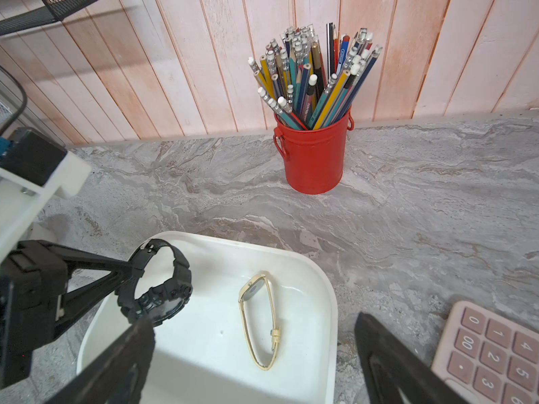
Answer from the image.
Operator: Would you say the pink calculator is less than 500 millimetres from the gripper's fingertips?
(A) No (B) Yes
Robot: B
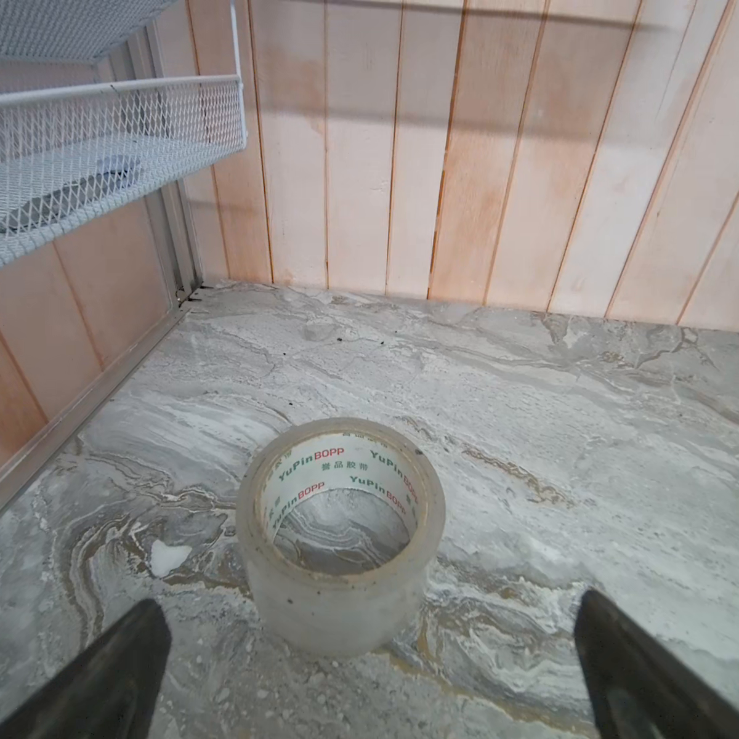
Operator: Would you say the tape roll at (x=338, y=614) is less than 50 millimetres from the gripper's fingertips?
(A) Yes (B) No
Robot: B
